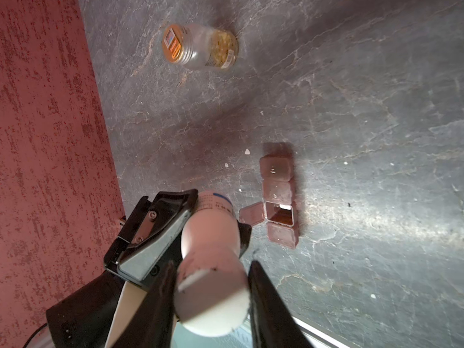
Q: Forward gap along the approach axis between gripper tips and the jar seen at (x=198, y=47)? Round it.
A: 21 cm
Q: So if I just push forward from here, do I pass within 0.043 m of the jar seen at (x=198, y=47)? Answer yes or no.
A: no
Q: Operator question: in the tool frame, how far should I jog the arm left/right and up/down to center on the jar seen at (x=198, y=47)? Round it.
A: left 1 cm and up 8 cm
